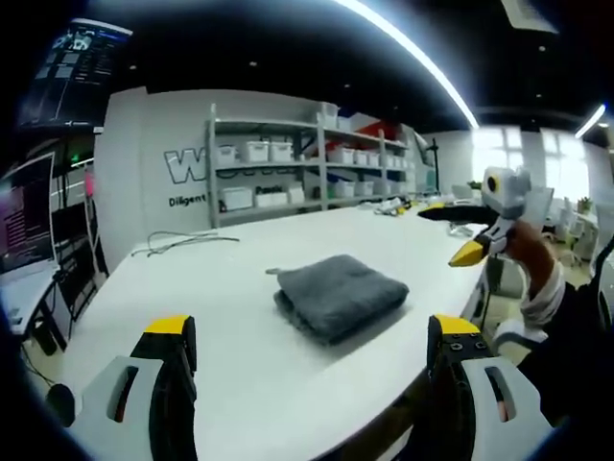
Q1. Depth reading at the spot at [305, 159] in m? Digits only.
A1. 2.97

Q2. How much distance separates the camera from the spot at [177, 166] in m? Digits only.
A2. 2.21

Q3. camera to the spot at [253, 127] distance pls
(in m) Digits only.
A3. 2.40

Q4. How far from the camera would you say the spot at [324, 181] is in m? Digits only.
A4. 2.83

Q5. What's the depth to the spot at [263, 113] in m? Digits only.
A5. 2.81

